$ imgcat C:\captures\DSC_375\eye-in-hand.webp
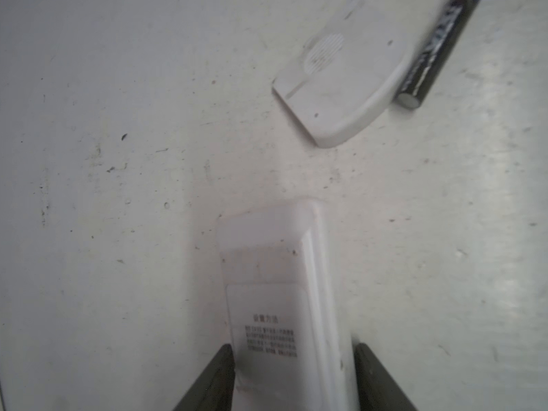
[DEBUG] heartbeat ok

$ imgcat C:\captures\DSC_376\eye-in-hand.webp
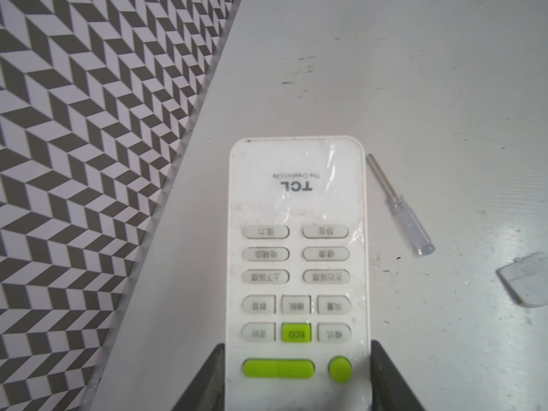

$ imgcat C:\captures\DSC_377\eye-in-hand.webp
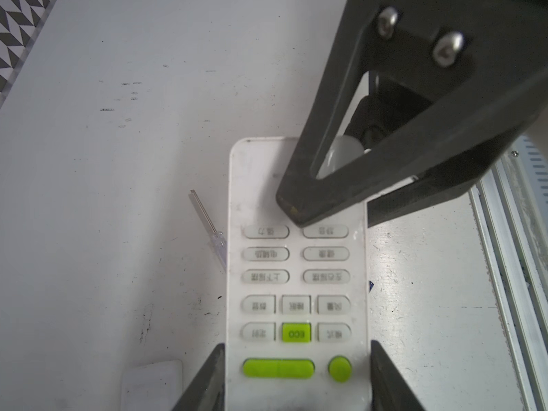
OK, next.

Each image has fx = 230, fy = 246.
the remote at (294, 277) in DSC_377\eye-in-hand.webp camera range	84 millimeters
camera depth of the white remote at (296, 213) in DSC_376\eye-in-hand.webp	89 millimeters
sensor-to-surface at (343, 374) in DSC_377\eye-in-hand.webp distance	75 millimeters
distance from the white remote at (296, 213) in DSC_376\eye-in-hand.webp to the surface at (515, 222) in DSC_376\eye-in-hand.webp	305 millimeters
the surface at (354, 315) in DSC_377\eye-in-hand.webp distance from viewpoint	80 millimeters
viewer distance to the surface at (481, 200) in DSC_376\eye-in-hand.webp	261 millimeters
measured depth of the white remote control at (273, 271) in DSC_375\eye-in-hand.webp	78 millimeters
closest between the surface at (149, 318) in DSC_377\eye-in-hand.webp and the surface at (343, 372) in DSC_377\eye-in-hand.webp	The surface at (343, 372) in DSC_377\eye-in-hand.webp
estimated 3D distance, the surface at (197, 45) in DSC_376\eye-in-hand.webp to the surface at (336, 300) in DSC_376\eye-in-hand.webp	524 millimeters
